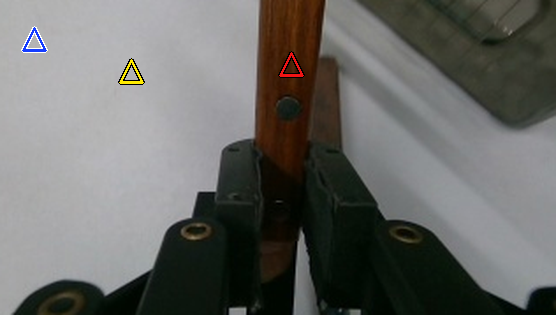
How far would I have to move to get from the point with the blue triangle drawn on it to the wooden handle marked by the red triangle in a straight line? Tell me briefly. Around 16 centimeters.
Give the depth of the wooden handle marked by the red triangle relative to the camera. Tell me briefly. Roughly 8 centimeters.
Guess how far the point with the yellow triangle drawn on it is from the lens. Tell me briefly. About 17 centimeters.
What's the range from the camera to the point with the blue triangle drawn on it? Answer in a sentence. It's 17 centimeters away.
